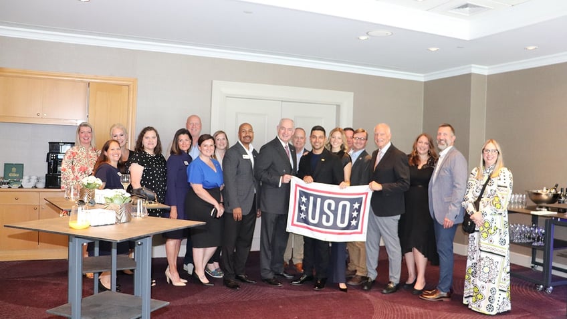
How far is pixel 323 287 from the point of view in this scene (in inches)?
201

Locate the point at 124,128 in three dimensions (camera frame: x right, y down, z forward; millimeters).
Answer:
(-1771, -342, 5598)

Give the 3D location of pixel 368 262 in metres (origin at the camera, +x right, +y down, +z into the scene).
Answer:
(0.88, 1.08, 5.27)

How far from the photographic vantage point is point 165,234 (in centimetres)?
508

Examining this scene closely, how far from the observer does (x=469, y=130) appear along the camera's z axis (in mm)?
7246

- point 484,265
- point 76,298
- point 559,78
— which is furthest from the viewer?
point 559,78

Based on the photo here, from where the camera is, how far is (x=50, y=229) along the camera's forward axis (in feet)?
10.2

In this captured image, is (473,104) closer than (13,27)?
No

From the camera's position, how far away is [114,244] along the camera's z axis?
3.44 meters

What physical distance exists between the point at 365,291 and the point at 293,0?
293 cm

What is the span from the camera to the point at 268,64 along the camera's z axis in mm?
7027

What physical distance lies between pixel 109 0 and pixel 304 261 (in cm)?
320

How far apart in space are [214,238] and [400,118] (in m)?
4.11

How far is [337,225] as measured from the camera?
4.95 m

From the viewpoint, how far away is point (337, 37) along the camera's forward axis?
18.8 feet

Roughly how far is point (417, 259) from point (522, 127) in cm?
300

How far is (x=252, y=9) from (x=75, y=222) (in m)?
2.56

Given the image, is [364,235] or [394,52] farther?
[394,52]

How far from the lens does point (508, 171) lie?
177 inches

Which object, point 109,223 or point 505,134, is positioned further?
point 505,134

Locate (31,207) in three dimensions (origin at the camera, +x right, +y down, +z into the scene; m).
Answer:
(-2.96, 0.56, 5.91)

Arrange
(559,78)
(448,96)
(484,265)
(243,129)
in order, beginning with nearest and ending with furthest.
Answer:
(484,265) → (243,129) → (559,78) → (448,96)

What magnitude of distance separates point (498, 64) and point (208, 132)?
4.13 metres
